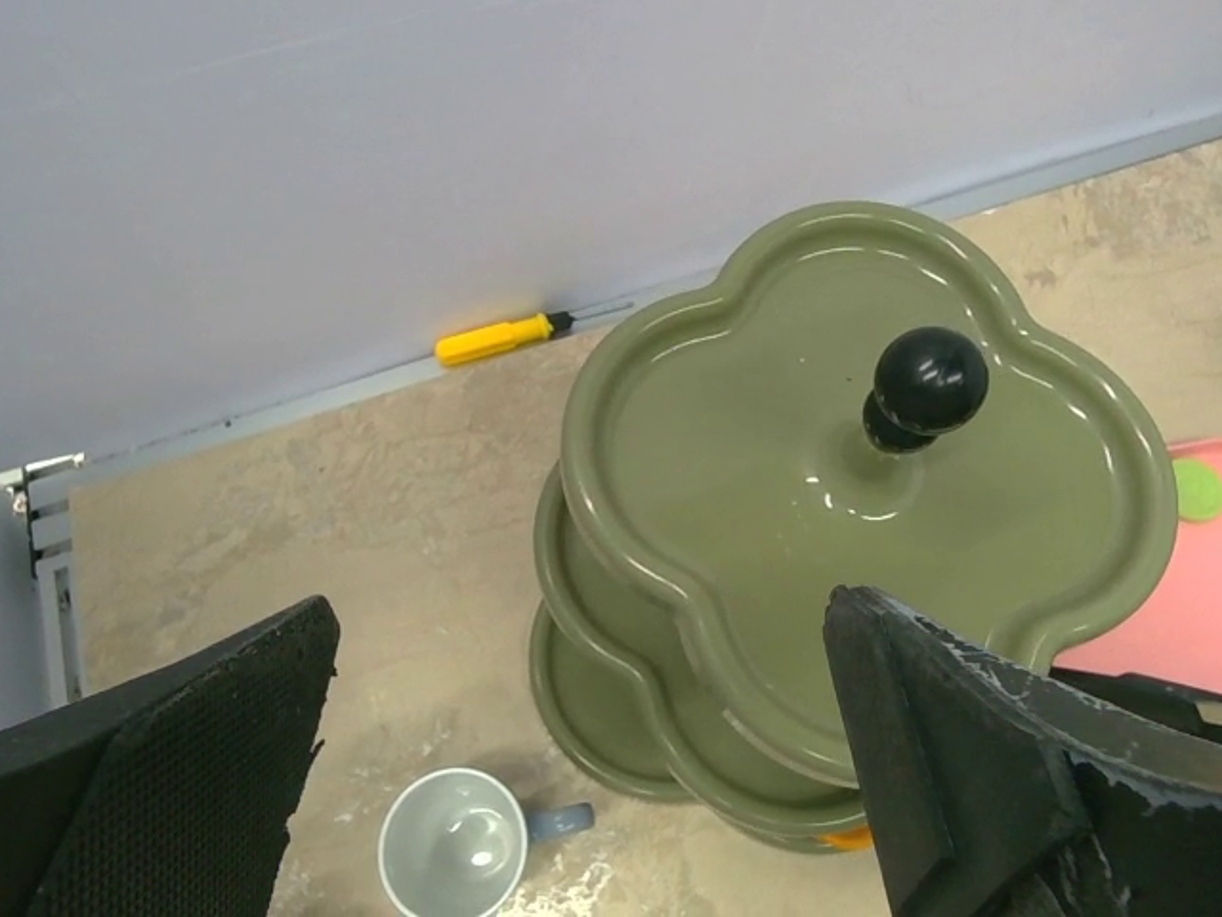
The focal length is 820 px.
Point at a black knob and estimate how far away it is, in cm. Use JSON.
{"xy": [930, 381], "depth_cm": 22.1}
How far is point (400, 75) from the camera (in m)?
0.406
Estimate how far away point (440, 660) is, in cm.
49.5
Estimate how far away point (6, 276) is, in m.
0.421
